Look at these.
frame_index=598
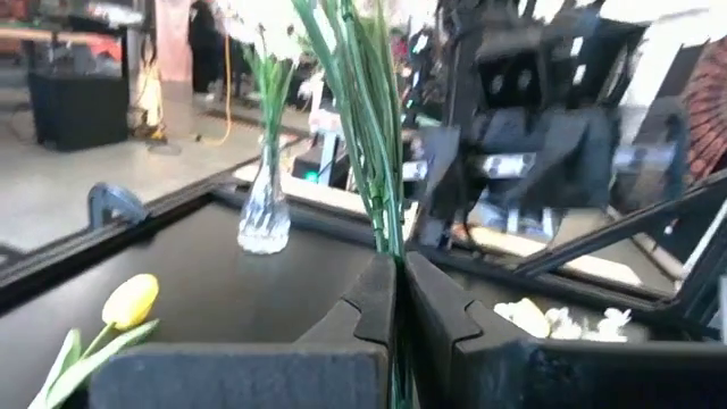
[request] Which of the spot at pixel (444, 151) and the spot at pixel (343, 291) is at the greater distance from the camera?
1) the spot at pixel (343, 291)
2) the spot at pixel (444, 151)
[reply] 1) the spot at pixel (343, 291)
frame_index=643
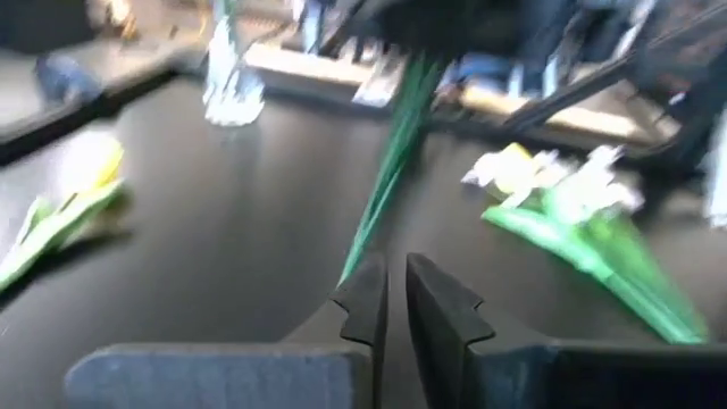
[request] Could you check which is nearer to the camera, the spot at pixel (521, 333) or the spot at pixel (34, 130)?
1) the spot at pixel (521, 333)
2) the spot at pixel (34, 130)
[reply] 1) the spot at pixel (521, 333)
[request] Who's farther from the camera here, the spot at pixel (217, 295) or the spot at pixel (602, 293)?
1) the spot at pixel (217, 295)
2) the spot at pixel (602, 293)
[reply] 2) the spot at pixel (602, 293)
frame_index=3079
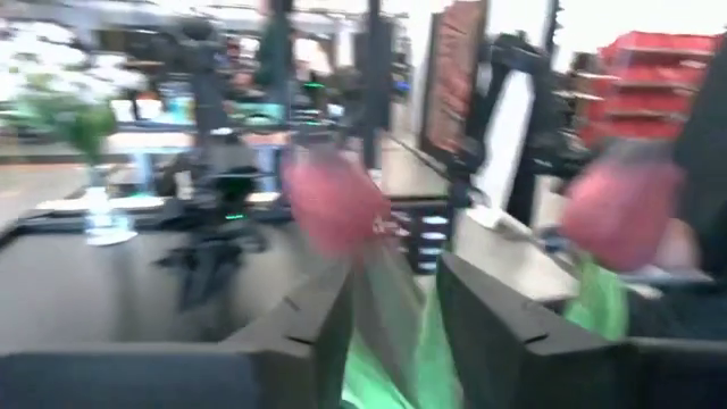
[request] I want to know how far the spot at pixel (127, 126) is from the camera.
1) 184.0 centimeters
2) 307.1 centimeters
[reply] 1) 184.0 centimeters
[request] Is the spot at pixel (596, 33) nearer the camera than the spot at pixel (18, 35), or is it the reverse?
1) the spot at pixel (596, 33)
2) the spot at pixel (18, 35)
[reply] 2) the spot at pixel (18, 35)
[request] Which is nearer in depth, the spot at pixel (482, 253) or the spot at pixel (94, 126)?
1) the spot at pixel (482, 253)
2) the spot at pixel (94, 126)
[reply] 2) the spot at pixel (94, 126)
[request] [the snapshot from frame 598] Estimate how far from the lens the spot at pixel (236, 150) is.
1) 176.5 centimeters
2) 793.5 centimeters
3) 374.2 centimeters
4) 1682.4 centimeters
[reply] 3) 374.2 centimeters
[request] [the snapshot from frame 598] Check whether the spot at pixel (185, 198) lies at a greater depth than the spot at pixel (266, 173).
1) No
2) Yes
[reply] 2) Yes
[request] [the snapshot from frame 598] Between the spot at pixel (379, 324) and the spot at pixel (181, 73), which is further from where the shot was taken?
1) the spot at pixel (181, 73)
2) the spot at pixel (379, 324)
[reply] 1) the spot at pixel (181, 73)
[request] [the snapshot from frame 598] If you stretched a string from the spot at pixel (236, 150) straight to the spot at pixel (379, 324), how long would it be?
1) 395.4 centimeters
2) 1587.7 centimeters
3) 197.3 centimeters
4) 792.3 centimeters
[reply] 1) 395.4 centimeters
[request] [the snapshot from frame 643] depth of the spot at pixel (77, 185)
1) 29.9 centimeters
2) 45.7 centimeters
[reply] 1) 29.9 centimeters
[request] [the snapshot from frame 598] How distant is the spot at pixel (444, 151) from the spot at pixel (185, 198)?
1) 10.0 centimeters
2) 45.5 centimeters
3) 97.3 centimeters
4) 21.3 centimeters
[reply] 2) 45.5 centimeters
